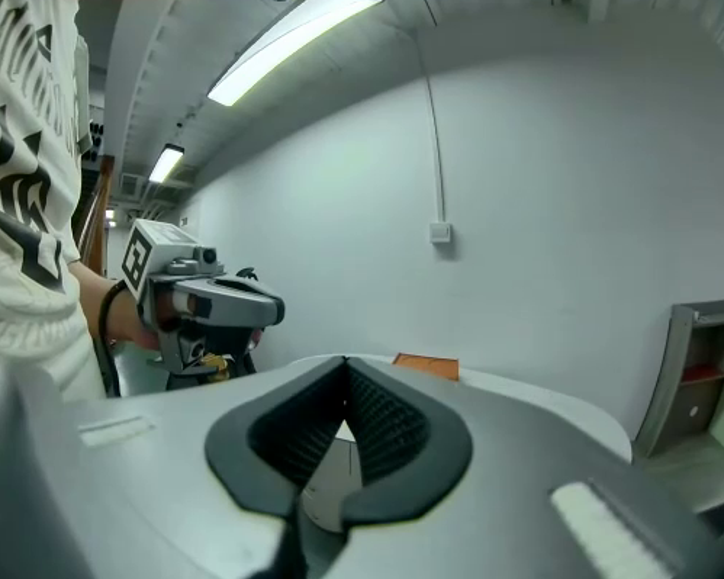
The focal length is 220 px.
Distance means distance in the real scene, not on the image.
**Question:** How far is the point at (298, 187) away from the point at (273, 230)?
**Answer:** I'd say 0.40 m.

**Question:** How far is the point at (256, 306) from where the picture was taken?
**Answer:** It's 0.19 m away.

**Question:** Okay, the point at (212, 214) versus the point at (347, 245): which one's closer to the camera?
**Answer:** That would be the point at (347, 245).

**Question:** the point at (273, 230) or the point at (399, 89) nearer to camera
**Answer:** The point at (399, 89), it seems.

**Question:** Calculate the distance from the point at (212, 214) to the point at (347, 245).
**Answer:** I'd say 2.17 m.

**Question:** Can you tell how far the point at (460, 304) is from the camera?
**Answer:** I'd say 0.94 m.

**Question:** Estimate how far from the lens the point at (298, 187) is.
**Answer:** It's roughly 1.40 m from the lens.

